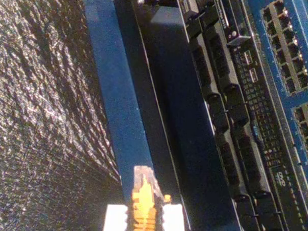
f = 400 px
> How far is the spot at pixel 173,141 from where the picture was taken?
55 cm.
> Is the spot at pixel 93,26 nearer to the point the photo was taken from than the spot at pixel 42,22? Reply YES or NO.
NO.
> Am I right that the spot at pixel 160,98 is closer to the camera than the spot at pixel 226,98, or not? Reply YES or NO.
NO.
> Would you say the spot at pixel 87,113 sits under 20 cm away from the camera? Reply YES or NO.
NO.
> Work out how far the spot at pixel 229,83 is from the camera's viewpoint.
42 cm.
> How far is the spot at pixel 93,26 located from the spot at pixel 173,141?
20 cm.
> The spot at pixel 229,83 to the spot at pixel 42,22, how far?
22 cm.
